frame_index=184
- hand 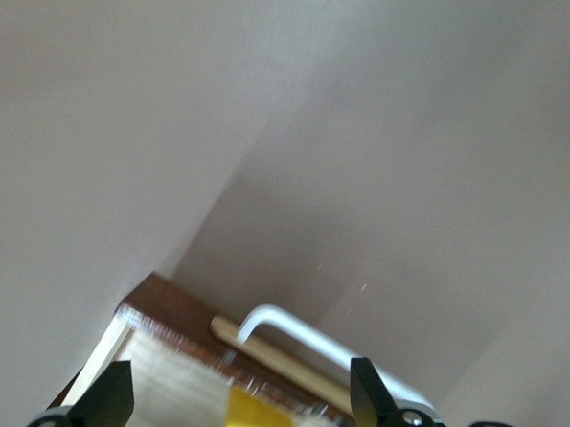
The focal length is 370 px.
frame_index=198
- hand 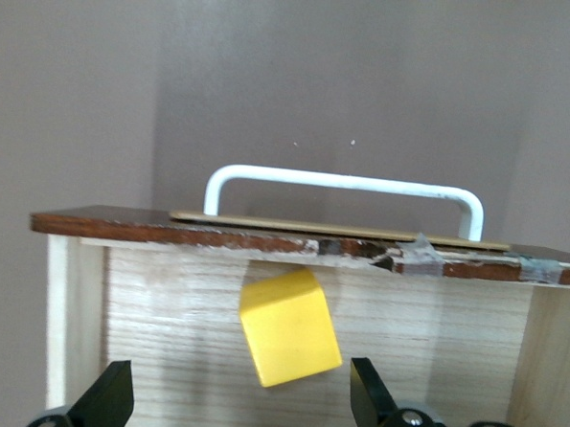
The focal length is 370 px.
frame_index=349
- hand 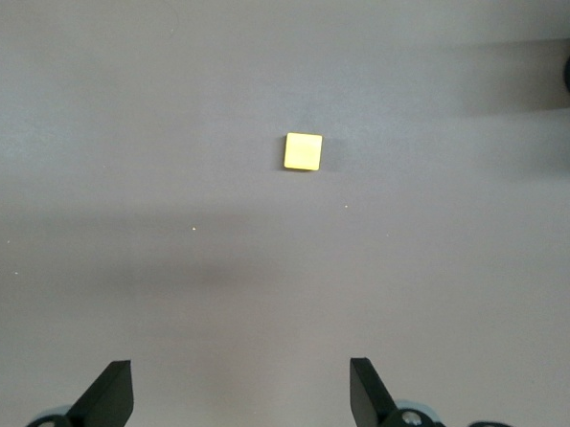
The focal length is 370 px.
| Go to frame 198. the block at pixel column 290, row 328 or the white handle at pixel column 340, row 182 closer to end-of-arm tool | the block |
